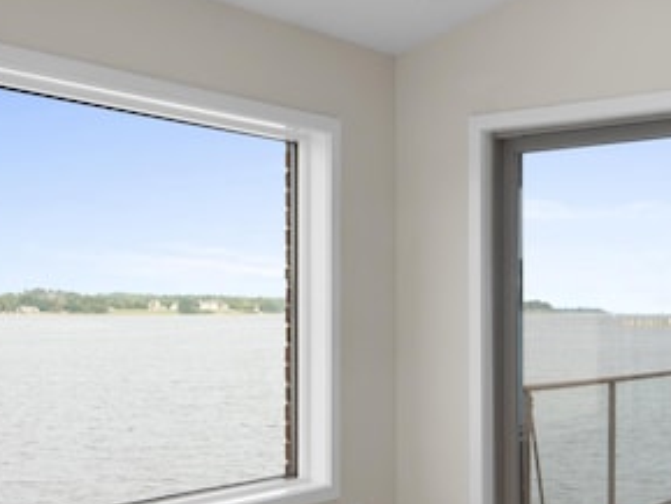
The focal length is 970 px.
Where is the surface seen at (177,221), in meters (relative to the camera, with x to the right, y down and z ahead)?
(-0.63, -0.12, 3.99)

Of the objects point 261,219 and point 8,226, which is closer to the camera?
point 8,226

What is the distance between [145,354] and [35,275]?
1.78ft

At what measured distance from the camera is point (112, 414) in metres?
3.68

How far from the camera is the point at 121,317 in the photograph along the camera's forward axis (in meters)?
3.75

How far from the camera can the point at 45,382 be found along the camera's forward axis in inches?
137

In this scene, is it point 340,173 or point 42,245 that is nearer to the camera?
point 42,245

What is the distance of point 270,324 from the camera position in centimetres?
433

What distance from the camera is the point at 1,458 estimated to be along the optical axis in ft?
10.9

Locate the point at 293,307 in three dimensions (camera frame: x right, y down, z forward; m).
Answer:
(-0.18, 0.25, 4.39)

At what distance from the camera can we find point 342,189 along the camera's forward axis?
14.4 ft

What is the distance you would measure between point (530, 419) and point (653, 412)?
0.60m

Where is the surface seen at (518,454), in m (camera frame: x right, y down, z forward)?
(0.84, 0.92, 4.35)

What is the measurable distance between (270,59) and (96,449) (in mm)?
1710

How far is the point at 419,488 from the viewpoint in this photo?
178 inches

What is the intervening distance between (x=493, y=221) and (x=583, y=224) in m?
0.42

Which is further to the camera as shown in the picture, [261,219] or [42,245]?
[261,219]

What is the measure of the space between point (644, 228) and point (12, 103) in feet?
8.15

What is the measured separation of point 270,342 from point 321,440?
0.49 metres

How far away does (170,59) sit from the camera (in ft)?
12.2

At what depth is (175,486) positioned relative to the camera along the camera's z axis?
3848 mm
